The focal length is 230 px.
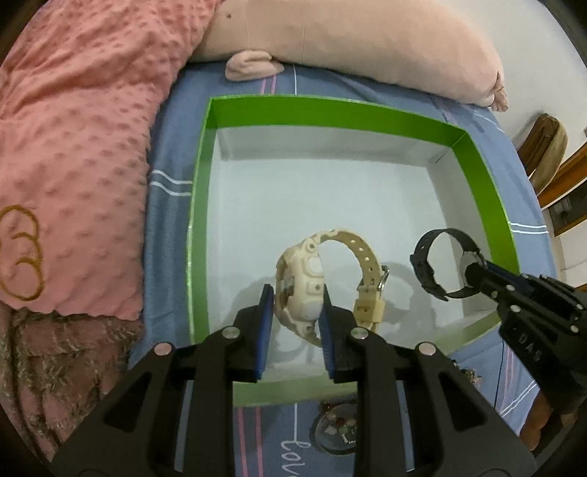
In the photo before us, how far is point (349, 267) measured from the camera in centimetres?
18.9

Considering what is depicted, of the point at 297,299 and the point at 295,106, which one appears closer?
the point at 297,299

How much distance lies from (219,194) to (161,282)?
0.094 meters

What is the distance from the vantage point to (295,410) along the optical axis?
5.67 inches

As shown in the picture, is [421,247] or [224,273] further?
[224,273]

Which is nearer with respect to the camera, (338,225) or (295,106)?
(295,106)

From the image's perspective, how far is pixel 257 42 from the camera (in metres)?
0.228

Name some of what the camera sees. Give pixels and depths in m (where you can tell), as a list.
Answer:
- pink dotted blanket (73, 146)
- cream watch (304, 279): 0.094 m

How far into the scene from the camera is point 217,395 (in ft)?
0.154

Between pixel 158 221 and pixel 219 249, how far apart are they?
2.57 inches

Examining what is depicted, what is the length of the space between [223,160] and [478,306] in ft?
1.044

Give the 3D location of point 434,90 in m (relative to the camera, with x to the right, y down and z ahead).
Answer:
(0.262, -0.267, 0.295)

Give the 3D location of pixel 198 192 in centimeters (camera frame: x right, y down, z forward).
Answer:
(-5.6, -2.5, 12.4)

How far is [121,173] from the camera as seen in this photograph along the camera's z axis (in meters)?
0.137

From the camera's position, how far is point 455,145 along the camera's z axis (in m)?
0.209

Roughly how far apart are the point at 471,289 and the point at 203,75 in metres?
0.416

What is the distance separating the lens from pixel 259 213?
19.6cm

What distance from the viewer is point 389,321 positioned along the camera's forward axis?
0.177 meters
